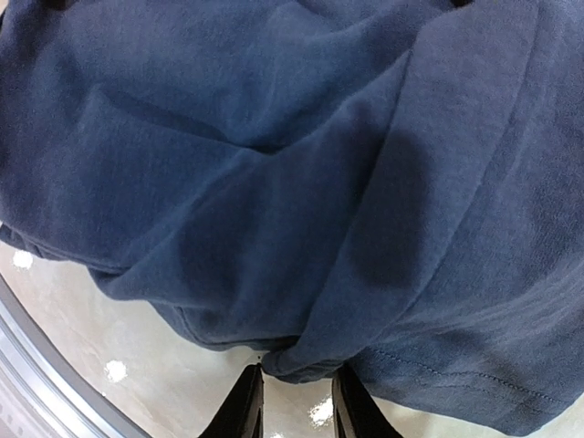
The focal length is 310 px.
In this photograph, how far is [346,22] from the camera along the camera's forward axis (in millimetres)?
61

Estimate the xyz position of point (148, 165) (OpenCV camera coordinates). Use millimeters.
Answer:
(-34, -12, 67)

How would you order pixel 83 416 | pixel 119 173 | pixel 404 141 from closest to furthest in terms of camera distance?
1. pixel 404 141
2. pixel 119 173
3. pixel 83 416

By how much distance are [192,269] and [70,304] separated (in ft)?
0.308

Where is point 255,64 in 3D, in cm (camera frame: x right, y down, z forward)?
(-1.0, -3.8, 7.1)

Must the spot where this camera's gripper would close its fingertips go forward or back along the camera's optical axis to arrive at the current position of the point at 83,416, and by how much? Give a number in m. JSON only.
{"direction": "forward", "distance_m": 0.021}

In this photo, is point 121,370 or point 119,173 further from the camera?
point 121,370

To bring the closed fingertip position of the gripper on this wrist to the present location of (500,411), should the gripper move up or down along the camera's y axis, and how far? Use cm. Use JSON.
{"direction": "down", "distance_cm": 2.2}

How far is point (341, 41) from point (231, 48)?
29 millimetres

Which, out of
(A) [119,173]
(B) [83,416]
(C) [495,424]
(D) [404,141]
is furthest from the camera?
(B) [83,416]

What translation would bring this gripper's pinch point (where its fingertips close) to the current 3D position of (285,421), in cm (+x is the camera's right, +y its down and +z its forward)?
(-0.4, 2.5, 0.9)

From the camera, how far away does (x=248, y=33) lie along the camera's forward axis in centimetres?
7.1

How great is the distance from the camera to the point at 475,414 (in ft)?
0.293

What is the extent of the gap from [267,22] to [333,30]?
0.019m

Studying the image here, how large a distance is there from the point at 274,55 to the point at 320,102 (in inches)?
0.69

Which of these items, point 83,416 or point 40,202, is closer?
point 40,202

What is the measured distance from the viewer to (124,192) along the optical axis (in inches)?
2.54

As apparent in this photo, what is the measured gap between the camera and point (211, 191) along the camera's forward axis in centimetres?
6.5

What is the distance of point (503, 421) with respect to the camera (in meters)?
0.085

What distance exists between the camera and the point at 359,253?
0.051m

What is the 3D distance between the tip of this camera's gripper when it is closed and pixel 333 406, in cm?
2.1

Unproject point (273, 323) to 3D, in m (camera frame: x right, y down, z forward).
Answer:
(-0.004, 0.021, 0.059)

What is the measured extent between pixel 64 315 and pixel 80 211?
0.080 m

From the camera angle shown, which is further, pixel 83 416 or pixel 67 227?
pixel 83 416

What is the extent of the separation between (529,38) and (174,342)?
0.129m

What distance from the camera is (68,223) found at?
0.200ft

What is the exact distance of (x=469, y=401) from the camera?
89 mm
